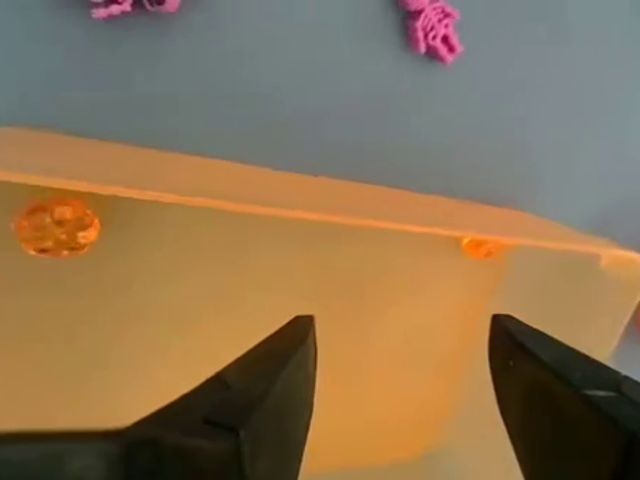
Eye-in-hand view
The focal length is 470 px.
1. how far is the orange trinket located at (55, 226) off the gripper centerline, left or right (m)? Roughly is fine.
From here, 0.11 metres to the left.
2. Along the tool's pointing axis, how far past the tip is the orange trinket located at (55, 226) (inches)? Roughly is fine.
About 2 inches, forward only.
